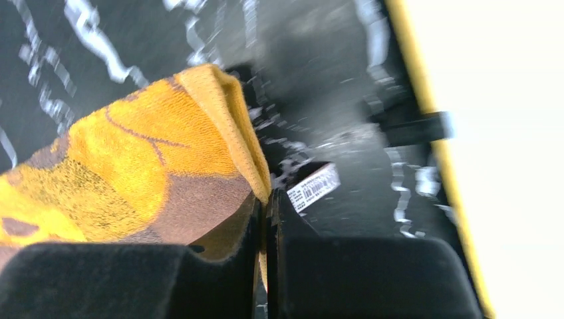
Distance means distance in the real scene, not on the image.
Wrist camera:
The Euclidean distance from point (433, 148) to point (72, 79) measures nine inches.
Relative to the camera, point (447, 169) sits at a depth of six inches.
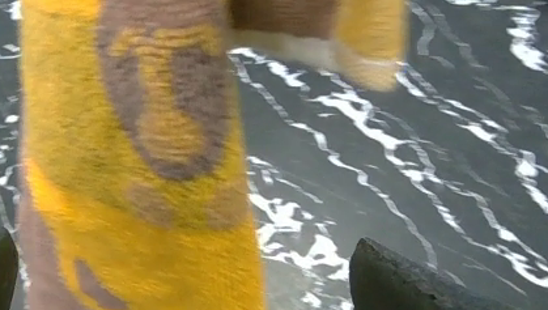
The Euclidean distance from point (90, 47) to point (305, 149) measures twelve inches.
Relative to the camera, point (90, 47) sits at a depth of four inches.
